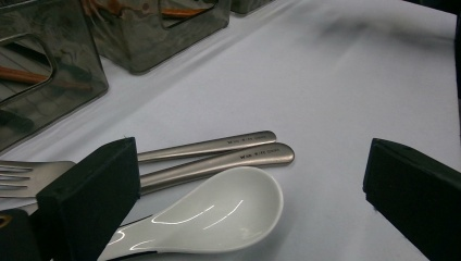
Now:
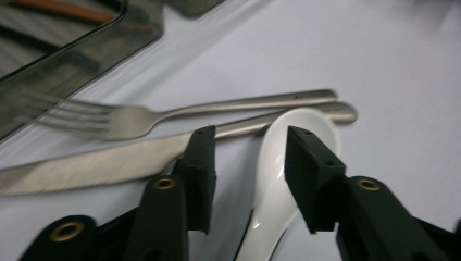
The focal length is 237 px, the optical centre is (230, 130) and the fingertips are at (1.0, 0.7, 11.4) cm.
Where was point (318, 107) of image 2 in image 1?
[255, 149]
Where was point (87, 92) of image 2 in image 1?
[16, 151]
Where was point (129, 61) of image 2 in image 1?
[69, 118]
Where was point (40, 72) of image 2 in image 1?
out of view
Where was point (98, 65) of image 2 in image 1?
[30, 124]
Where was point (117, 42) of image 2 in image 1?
[53, 101]
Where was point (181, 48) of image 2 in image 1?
[122, 102]
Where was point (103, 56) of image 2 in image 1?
[36, 114]
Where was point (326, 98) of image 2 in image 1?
[264, 140]
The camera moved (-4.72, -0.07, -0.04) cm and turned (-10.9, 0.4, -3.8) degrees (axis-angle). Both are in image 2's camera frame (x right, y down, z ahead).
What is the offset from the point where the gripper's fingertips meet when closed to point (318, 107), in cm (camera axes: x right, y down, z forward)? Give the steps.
Same point in image 1: (255, 149)
Lens distortion: small
With the camera's turn undone = (255, 149) rotated by (10.9, -0.4, 3.8) degrees = (254, 105)
Disparity in x = 254 − 318 = -64 px
Pixels from centre = 254 − 230 = 24 px
Depth = (focal length × move right − pixels from centre × move ahead) / disparity = (237 × (-4.72) − 24 × (-0.04)) / (-64) = (-1118.64 − (-0.96)) / (-64) = -1117.68 / (-64) = 17.5 cm
Right of the camera = (x − centre x) × depth / focal length = (318 − 230) × 17.5 / 237 = 6.5 cm
Down from the camera = (y − centre y) × depth / focal length = (107 − 130) × 17.5 / 237 = -1.7 cm
From the fingertips = (right, down, depth) − fingertips = (6.5, -1.7, 17.5) − (1.0, 0.7, 11.4) = (5.5, -2.4, 6.1) cm
If I closed now, would that point be between the fingertips? no
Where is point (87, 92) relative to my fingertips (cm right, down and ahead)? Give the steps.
Same point in image 1: (16, 151)
Lens distortion: small
With the camera's turn undone = (16, 151) rotated by (10.9, -0.4, 3.8) degrees = (12, 91)
Disparity in x = 12 − 87 = -75 px
Pixels from centre = 12 − 230 = -218 px
Depth = (focal length × move right − pixels from centre × move ahead) / disparity = (237 × (-4.72) − (-218) × (-0.04)) / (-75) = (-1118.64 − 8.72) / (-75) = -1127.36 / (-75) = 15.0 cm
Right of the camera = (x − centre x) × depth / focal length = (87 − 230) × 15.0 / 237 = -9.1 cm
Down from the camera = (y − centre y) × depth / focal length = (92 − 130) × 15.0 / 237 = -2.4 cm
From the fingertips = (right, down, depth) − fingertips = (-9.1, -2.4, 15.0) − (1.0, 0.7, 11.4) = (-10.1, -3.1, 3.6) cm
If I closed now, would that point be between the fingertips? no
